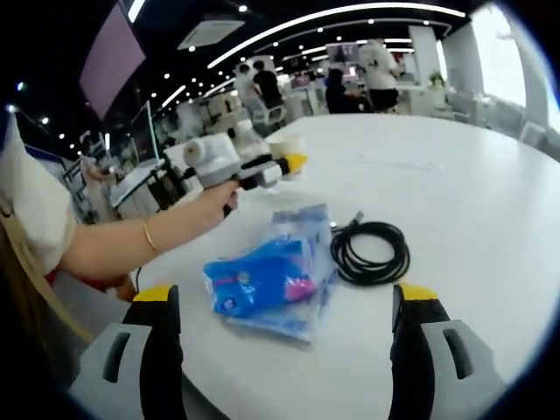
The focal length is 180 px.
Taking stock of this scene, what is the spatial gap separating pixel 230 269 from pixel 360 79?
132.24 inches

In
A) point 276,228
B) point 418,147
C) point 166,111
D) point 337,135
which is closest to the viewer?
point 276,228

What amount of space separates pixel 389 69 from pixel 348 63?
0.96 m

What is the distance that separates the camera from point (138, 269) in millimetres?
332

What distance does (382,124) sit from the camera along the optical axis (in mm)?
659

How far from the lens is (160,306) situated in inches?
2.74

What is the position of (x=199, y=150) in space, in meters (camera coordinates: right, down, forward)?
(-0.110, -0.075, 0.219)

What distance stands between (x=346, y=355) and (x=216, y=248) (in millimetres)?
283

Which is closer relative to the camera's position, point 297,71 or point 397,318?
point 397,318

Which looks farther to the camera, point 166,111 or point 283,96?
point 166,111

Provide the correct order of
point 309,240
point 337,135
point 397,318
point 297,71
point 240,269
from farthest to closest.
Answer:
point 297,71
point 337,135
point 309,240
point 240,269
point 397,318

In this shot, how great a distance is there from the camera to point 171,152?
1912 millimetres

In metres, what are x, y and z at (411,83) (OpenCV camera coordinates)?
(3.404, -3.280, 3.206)

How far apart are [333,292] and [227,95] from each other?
531.4 centimetres

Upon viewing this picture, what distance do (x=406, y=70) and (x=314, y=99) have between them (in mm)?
3027

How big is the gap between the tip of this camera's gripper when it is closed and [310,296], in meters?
0.09

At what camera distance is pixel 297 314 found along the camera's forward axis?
0.19 m

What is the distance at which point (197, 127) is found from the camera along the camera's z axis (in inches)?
171.04

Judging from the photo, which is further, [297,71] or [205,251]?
[297,71]

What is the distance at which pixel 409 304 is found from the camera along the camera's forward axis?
2.59 inches

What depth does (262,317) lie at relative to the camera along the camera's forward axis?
190 millimetres

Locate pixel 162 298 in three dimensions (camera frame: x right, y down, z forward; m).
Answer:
(-0.067, 0.051, 0.077)

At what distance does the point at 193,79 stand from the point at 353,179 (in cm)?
546.1

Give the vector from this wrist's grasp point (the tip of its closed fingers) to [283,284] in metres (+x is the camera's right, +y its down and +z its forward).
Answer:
(-0.012, 0.035, 0.073)

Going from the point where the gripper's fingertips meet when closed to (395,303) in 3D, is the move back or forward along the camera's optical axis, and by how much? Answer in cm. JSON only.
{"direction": "back", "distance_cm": 4.8}

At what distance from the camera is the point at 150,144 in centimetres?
53.2

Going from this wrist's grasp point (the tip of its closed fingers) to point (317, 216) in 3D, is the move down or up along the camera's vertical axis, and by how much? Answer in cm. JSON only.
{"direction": "up", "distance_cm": 4.0}
